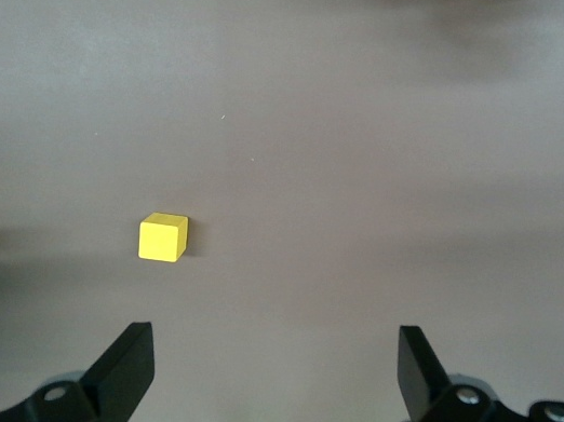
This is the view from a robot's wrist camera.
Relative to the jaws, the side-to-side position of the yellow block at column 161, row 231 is 7 in to the left.
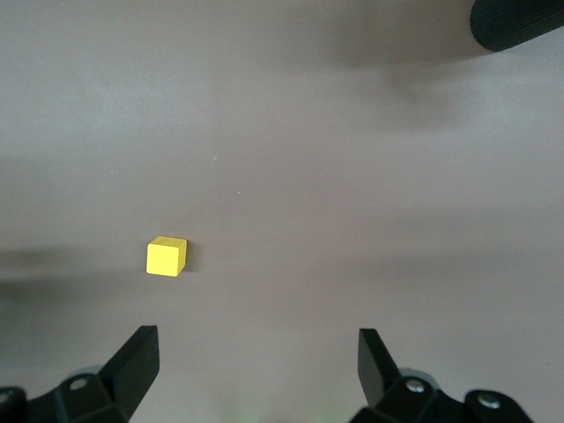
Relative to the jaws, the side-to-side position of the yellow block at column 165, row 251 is 7 in to the left.
